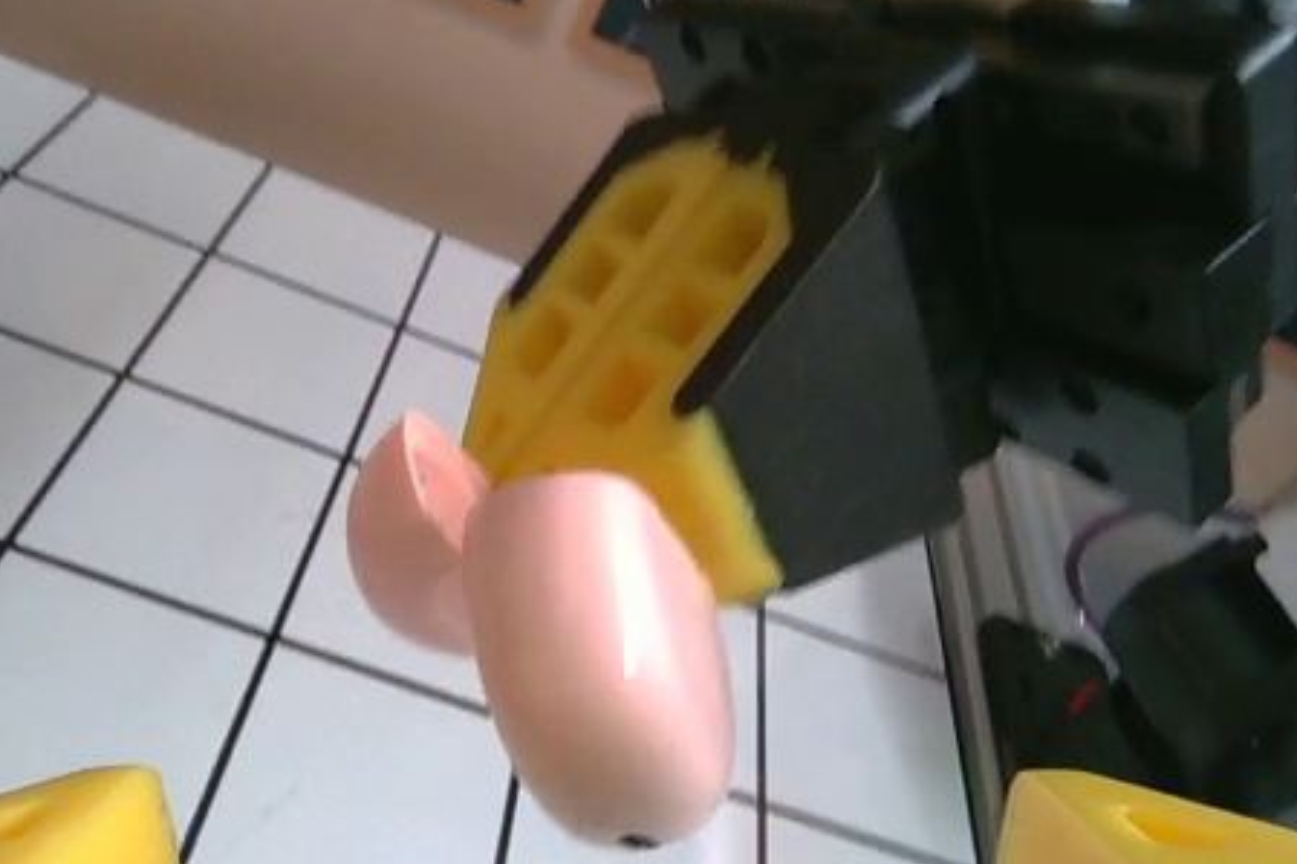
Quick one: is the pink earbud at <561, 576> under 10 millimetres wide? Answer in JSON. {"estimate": false}
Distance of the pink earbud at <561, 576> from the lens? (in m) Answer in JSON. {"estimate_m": 0.111}
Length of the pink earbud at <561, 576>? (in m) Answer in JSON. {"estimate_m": 0.054}
